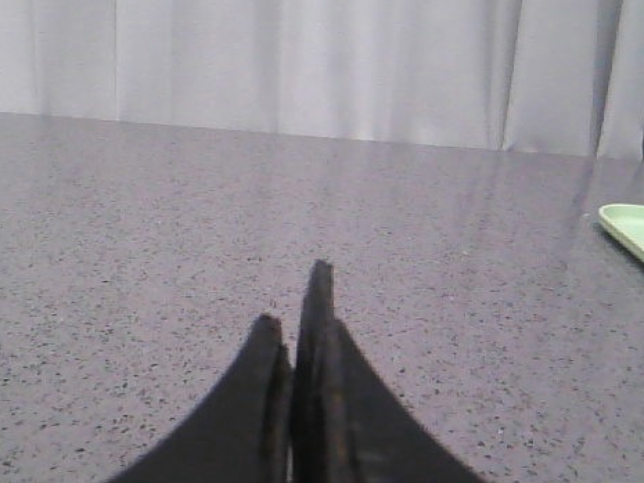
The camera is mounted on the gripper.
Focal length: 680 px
Is the point at (85, 134) farther from the camera than the point at (115, 425)? Answer yes or no.
yes
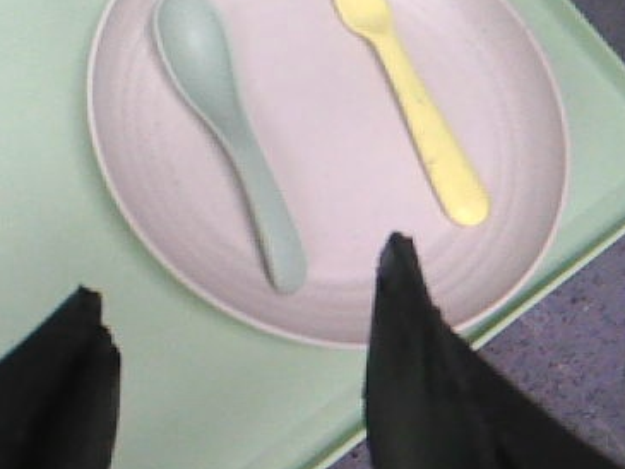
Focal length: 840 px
Is the point at (165, 445) farther from the camera than the point at (413, 214)? Answer yes or no.
no
